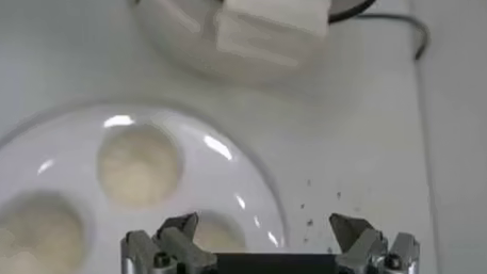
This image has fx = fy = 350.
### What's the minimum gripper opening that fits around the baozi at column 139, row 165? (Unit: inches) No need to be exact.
3 inches wide.

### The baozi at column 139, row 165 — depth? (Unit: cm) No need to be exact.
36 centimetres or so.

